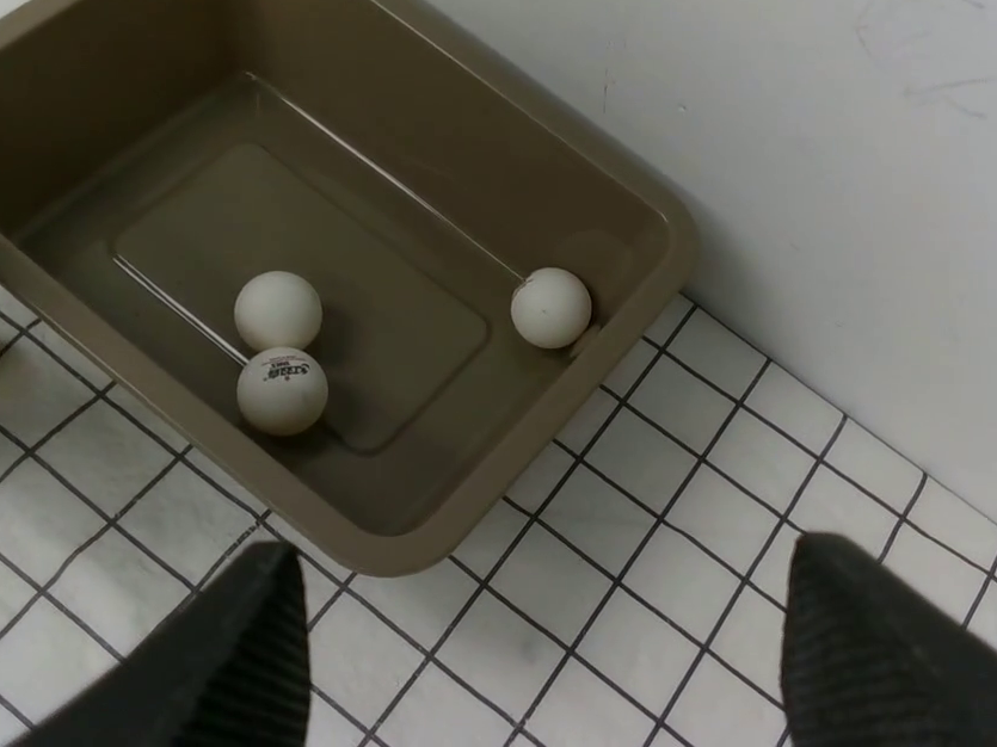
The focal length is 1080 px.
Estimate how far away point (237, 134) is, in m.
0.59
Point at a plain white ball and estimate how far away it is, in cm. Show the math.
Position in the image: (552, 297)
Opposite edges: (525, 339), (577, 278)
Size in pixels = √((577 − 525)² + (339 − 278)²) = 80 px
Physical size ≈ 3.9 cm
Depth = focal length × physical size / size in pixels = 1080 × 3.9 / 80 = 52.6 cm
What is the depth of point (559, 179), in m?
0.52
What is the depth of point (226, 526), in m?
0.48
